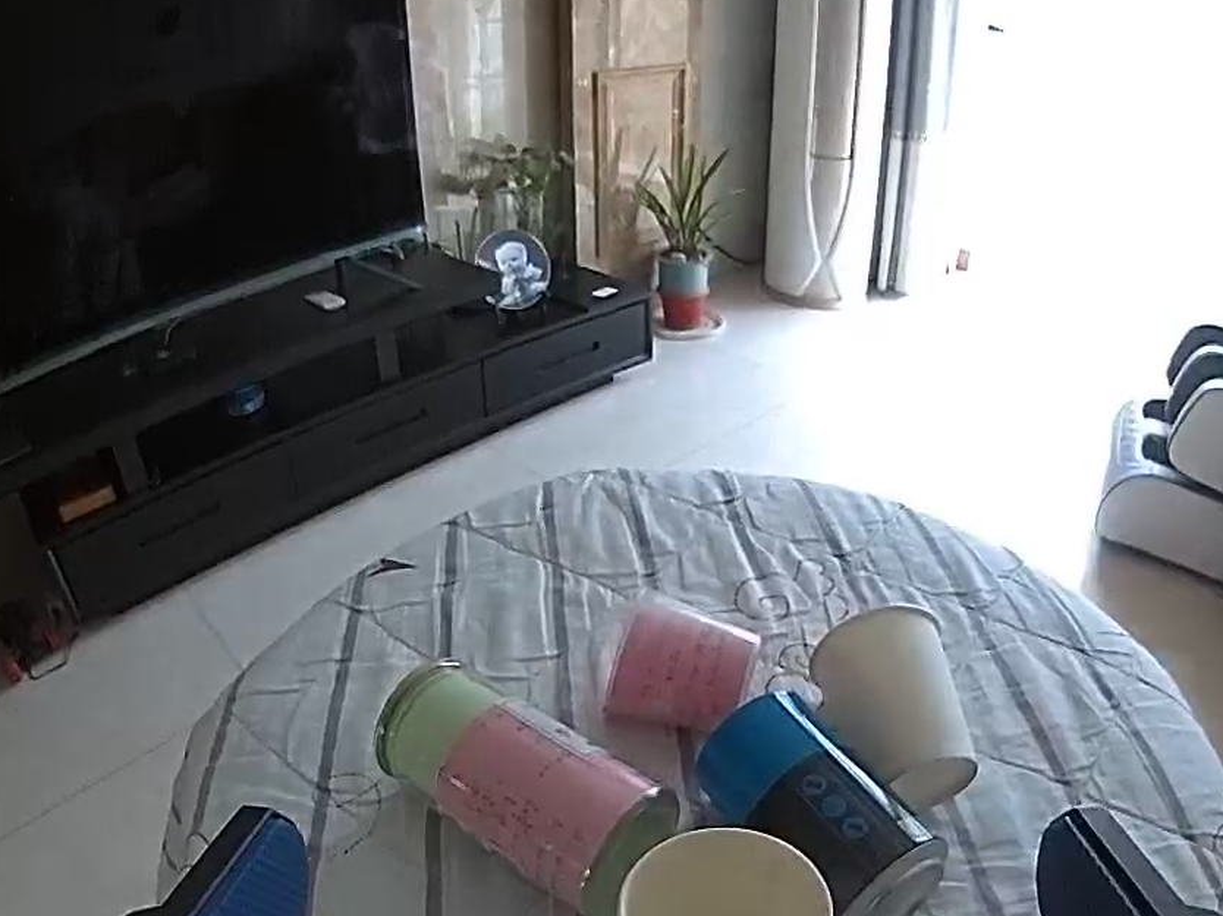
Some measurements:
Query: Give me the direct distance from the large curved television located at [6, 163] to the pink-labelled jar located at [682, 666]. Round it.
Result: That's roughly 63 in.
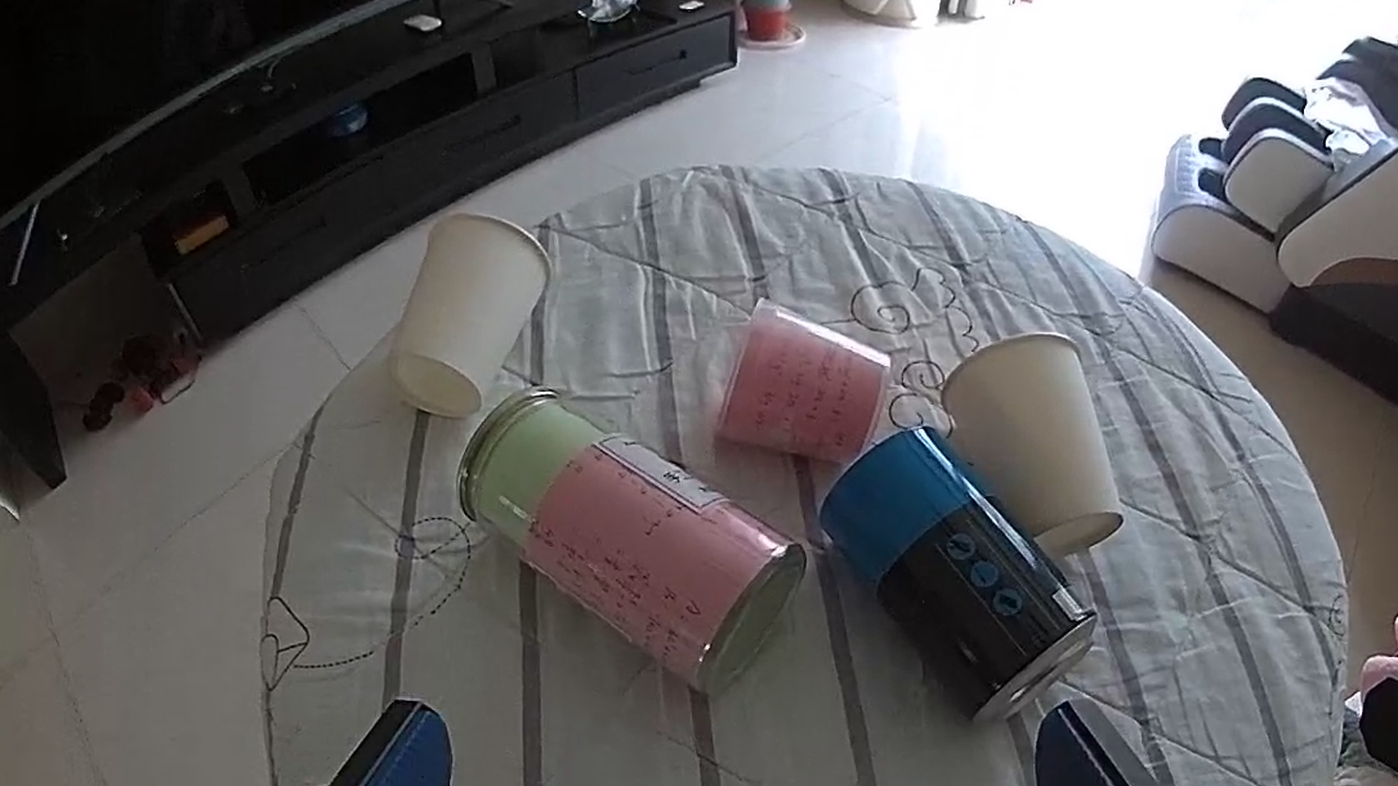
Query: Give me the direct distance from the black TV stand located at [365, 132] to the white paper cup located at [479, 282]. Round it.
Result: That's roughly 56 in.
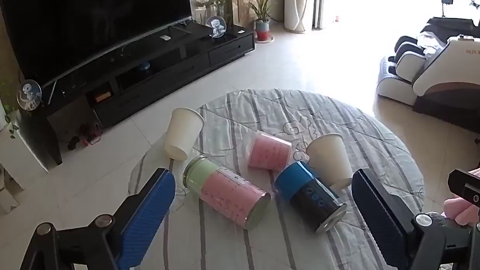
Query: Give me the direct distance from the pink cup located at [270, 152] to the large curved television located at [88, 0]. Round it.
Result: That's roughly 63 in.
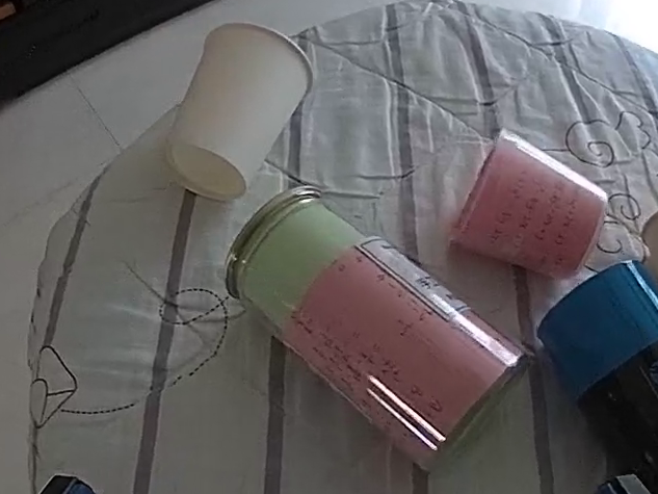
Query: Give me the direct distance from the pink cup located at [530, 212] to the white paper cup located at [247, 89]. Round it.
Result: That's roughly 7 in.
